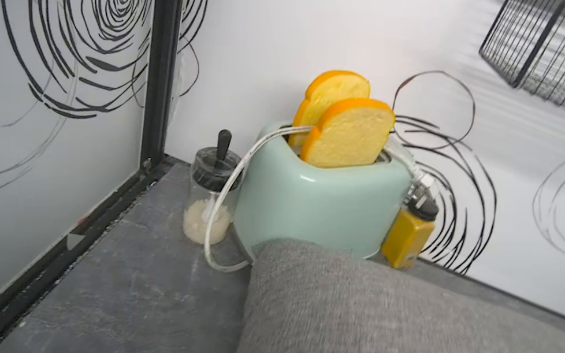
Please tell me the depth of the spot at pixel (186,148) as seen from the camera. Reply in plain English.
Depth: 68.1 centimetres.

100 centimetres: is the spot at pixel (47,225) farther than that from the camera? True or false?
false

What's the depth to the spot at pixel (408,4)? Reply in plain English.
Maybe 50.0 centimetres.

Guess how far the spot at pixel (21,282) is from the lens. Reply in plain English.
Estimated at 44.0 centimetres.

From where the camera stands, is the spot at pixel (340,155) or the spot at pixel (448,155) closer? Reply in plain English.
The spot at pixel (340,155) is closer.

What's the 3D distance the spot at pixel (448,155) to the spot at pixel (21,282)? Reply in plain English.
Approximately 57.4 centimetres.

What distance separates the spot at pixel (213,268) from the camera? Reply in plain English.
Close to 47.9 centimetres.

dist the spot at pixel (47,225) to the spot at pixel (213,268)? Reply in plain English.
Estimated: 20.7 centimetres.

